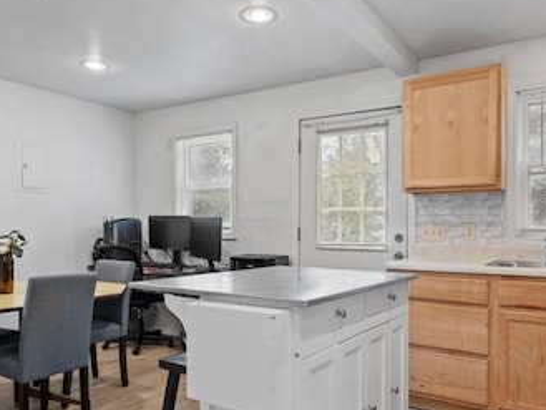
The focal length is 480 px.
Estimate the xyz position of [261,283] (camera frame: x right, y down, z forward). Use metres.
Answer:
(-0.05, 0.32, 1.89)

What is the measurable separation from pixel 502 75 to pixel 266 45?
159 cm

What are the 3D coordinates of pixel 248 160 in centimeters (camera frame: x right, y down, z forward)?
(-25, -42, 472)

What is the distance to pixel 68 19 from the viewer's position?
3129 mm

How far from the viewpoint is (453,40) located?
135 inches

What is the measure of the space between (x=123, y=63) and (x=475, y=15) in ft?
8.49

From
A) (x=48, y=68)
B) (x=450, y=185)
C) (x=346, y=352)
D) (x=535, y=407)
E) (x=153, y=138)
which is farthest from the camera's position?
(x=153, y=138)

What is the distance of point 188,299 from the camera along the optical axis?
172 cm

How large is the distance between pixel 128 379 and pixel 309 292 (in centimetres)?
253

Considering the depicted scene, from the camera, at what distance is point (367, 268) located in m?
4.01

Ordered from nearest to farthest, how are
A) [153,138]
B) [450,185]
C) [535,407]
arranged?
[535,407], [450,185], [153,138]

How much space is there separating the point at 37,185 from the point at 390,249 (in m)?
3.30

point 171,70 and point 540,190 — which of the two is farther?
point 171,70

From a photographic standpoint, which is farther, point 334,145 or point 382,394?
point 334,145

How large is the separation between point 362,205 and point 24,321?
2.74 metres

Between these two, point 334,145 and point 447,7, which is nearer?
point 447,7

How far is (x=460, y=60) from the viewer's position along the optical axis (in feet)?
11.9

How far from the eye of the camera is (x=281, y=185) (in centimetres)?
451

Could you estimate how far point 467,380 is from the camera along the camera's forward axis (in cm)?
284

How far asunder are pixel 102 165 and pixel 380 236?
3.06 m

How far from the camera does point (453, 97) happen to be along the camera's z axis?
329cm

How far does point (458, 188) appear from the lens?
3.30m

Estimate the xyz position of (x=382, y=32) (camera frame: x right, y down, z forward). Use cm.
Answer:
(68, -107, 314)
